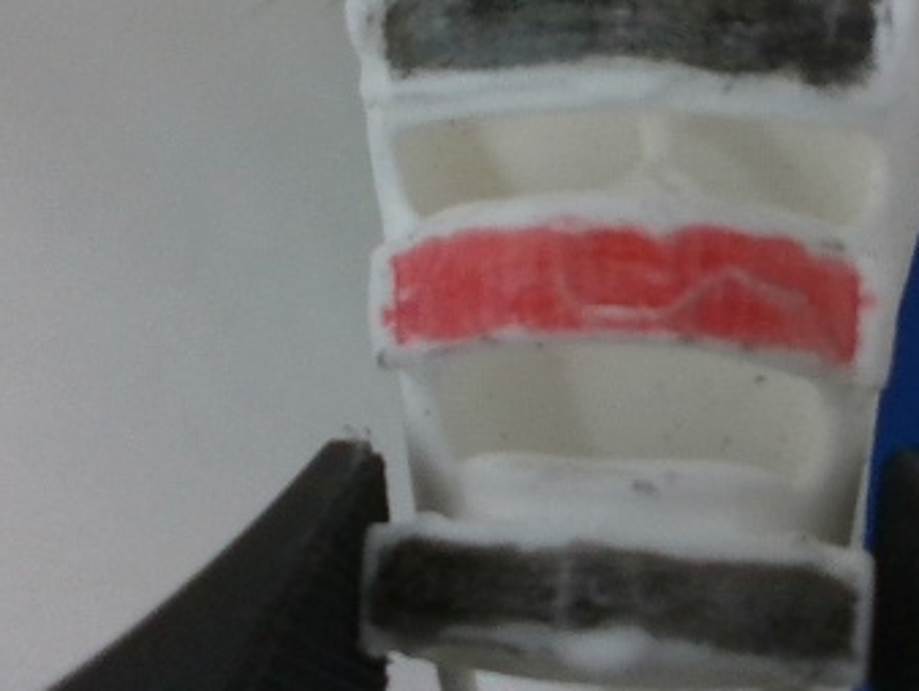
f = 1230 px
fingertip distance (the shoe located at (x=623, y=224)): 4 cm
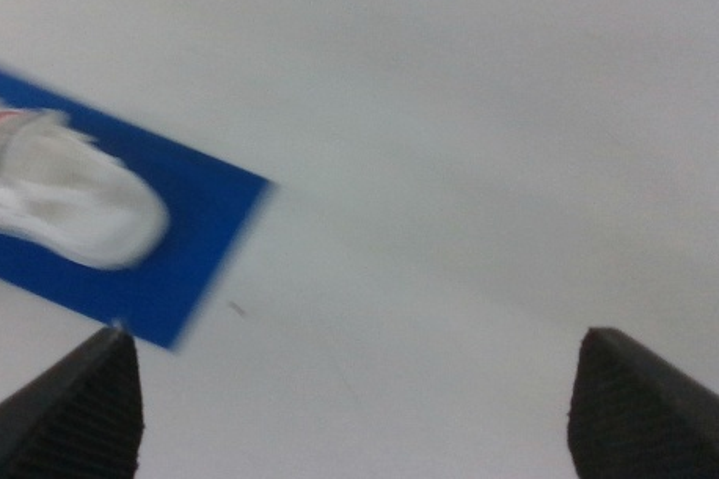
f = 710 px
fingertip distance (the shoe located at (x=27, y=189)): 23 cm
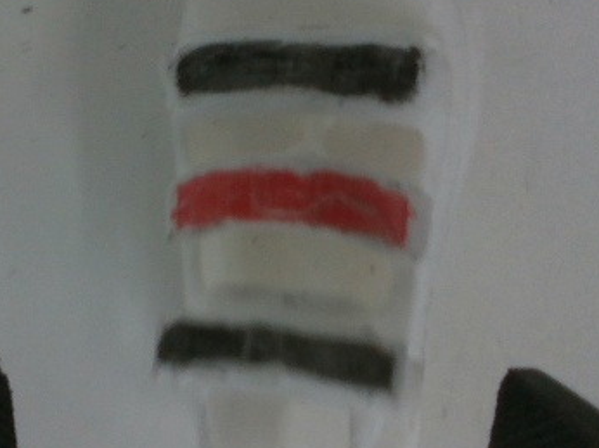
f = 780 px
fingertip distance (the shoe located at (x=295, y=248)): 3 cm
